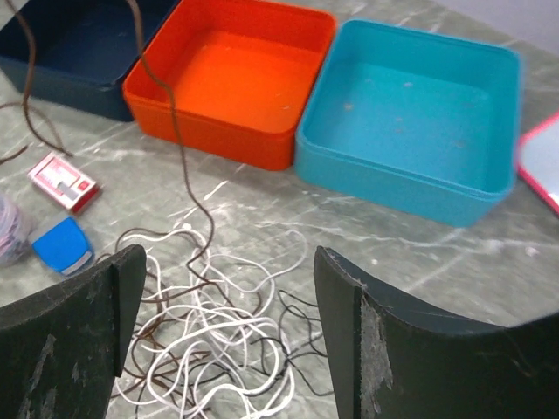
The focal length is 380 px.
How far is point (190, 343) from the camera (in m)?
0.32
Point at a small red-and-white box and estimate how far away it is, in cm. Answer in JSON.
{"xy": [68, 185], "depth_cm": 38.1}
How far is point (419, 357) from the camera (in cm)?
6.0
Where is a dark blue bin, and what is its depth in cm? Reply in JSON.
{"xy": [83, 28], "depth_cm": 52.0}
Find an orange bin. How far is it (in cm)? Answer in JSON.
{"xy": [238, 50], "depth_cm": 47.9}
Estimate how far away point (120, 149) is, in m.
0.42
